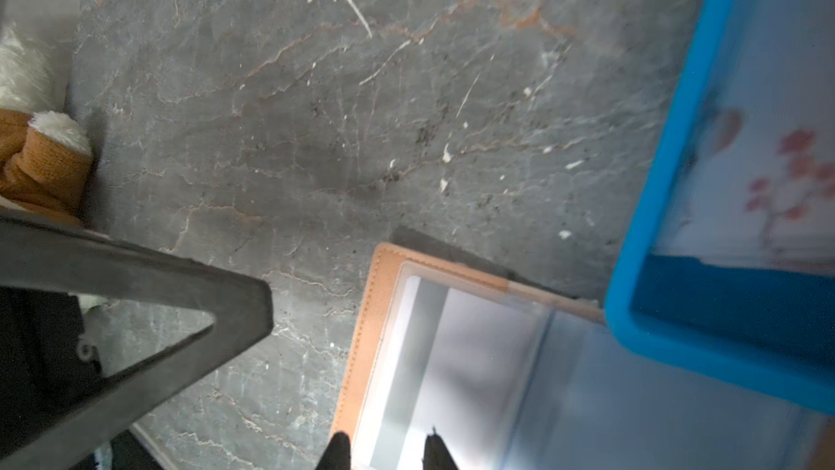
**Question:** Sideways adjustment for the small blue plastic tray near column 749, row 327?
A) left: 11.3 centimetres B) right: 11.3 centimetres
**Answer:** B)

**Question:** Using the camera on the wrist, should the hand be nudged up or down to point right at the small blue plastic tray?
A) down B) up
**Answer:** B)

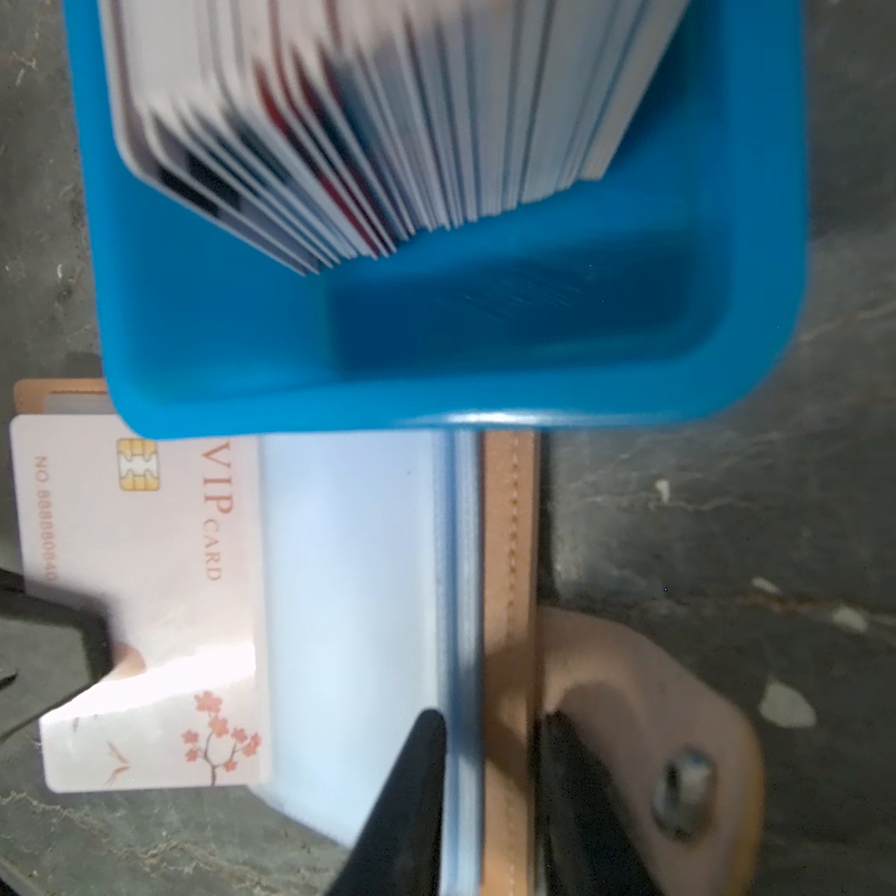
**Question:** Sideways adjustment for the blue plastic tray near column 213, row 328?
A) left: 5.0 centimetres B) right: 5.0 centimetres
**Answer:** A)

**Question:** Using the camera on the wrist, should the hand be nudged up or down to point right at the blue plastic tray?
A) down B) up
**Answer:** B)

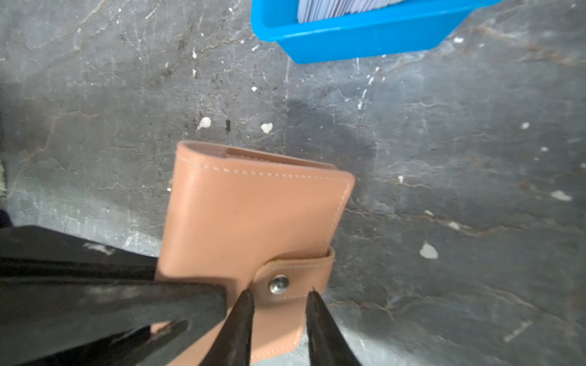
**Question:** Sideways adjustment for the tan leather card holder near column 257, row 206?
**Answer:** left: 0.9 centimetres

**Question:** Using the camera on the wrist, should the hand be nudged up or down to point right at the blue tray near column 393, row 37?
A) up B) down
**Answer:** A)

